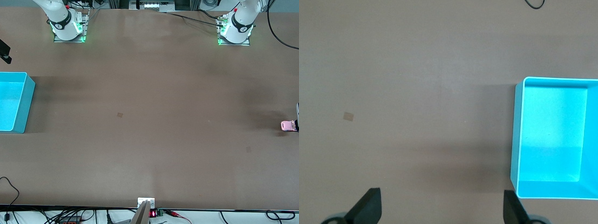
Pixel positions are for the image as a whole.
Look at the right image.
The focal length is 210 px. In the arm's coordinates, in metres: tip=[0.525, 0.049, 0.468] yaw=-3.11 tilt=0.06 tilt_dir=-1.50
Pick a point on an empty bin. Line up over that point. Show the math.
Empty bin: pixel (517, 145)
Spot straight below the gripper: (453, 130)
Gap right in the picture ≈ 0.176 m
Gap up in the picture ≈ -0.039 m
Picture right, in the arm's axes = (cos(yaw), sin(yaw)) = (cos(-3.11), sin(-3.11)) = (-1.000, -0.032)
Picture up, in the arm's axes = (-sin(yaw), cos(yaw)) = (0.032, -1.000)
Move = gap right · picture right + gap up · picture up = 0.176 · (-1.000, -0.032) + (-0.039) · (0.032, -1.000) = (-0.177, 0.033) m
Goal = tip + move = (0.525, 0.049) + (-0.177, 0.033) = (0.348, 0.082) m
Distance to move = √((-0.177)² + 0.033²) = 0.180 m
Lined up to begin with (within 0.02 m)? 0.180 ≥ 0.02, so no
